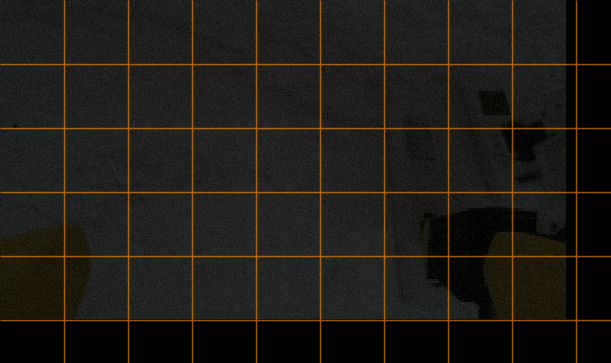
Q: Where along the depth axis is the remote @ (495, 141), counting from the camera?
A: About 40.0 centimetres.
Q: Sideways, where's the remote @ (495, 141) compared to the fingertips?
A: Maybe 20.7 centimetres to the right.
